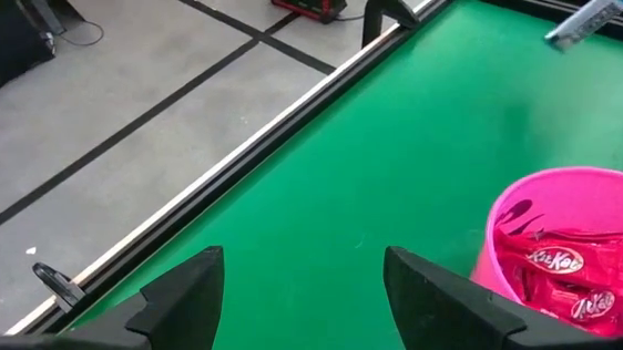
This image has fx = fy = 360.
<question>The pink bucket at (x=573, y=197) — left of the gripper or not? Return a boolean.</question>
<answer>False</answer>
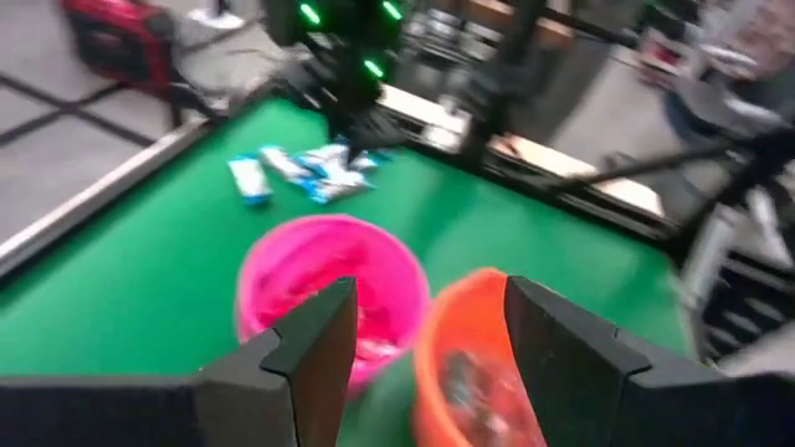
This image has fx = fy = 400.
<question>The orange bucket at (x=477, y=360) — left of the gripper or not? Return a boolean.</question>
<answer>False</answer>
